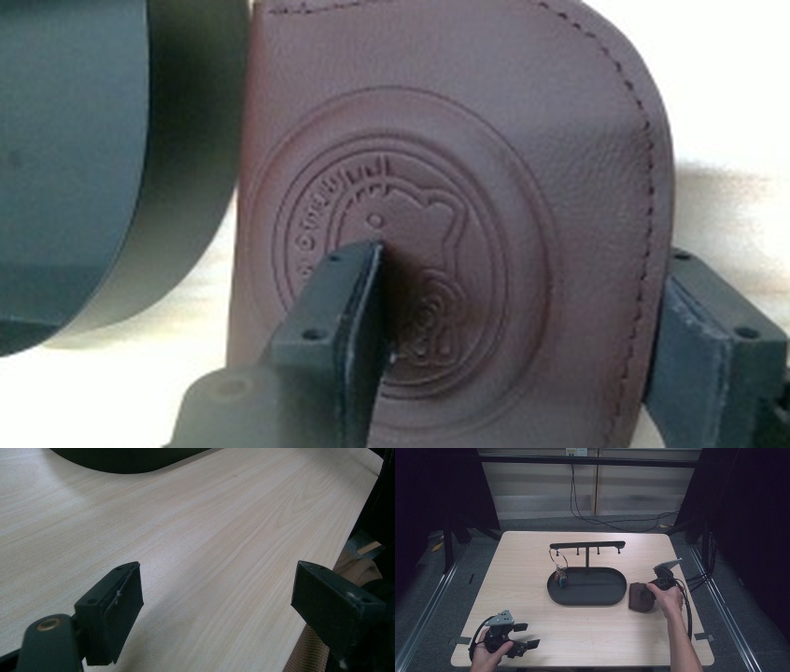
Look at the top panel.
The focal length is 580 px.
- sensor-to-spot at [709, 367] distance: 6.5 centimetres
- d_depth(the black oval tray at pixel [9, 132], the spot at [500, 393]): 8.2 centimetres
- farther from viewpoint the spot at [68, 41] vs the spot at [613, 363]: the spot at [68, 41]
